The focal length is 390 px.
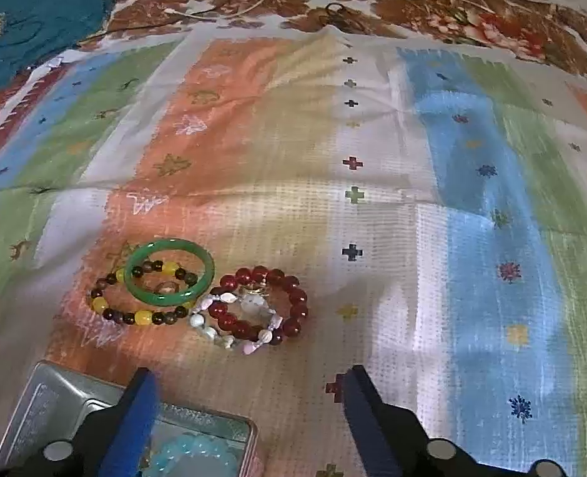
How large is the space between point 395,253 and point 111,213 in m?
0.262

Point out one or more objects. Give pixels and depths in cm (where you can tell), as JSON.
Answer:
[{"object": "teal garment", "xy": [39, 13], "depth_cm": 67.3}, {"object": "yellow-and-brown bead bracelet", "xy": [127, 306]}, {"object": "red bead bracelet", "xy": [264, 306]}, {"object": "green bangle", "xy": [168, 272]}]

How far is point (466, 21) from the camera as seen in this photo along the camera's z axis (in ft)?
2.117

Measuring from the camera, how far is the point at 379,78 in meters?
0.491

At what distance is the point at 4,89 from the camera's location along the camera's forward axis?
23.93 inches

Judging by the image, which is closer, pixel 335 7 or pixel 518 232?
pixel 518 232

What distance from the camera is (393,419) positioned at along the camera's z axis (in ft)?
0.280

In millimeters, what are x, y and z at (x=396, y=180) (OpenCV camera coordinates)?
(98, -56, 355)

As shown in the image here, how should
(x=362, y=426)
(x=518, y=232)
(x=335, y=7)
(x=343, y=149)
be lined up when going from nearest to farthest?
(x=362, y=426) → (x=518, y=232) → (x=343, y=149) → (x=335, y=7)

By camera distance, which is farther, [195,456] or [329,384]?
[329,384]

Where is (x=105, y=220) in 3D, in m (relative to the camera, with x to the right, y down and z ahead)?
(-0.180, -0.021, 0.339)

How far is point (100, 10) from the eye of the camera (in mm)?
731

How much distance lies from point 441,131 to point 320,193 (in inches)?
7.46

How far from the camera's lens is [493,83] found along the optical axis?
50.5cm

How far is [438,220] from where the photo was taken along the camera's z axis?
316mm

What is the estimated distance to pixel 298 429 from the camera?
0.221 meters

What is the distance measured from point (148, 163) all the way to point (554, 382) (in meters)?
0.440

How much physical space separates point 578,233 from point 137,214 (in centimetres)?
44.5
